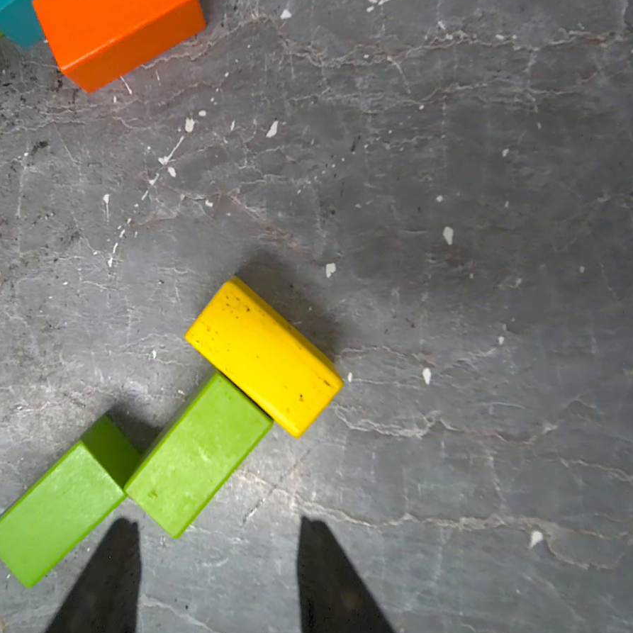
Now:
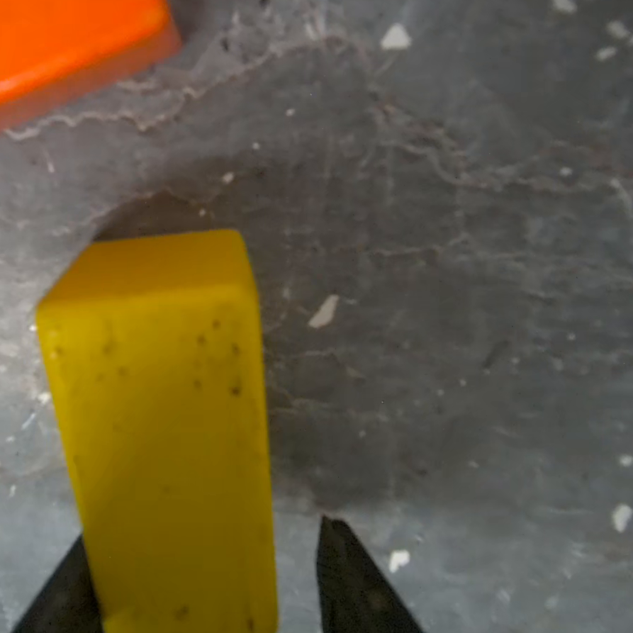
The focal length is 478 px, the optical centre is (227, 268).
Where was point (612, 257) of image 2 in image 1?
[398, 91]
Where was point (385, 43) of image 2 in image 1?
[282, 16]
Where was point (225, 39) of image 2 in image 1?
[222, 23]
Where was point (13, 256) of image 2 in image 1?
[142, 116]
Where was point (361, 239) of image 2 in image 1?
[284, 94]
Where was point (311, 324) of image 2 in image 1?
[267, 136]
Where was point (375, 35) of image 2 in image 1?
[277, 14]
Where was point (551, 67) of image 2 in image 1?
[349, 16]
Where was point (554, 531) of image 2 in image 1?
[412, 246]
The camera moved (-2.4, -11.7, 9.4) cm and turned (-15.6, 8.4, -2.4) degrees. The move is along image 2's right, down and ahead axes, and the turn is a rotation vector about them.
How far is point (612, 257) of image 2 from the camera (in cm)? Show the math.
Match in image 1: (398, 91)
Lens distortion: small, but non-square pixels can throw off triangulation
Depth: about 8.8 cm
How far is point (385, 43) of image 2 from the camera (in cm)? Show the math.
Match in image 1: (282, 16)
Lens distortion: small, but non-square pixels can throw off triangulation
Depth: about 7.7 cm
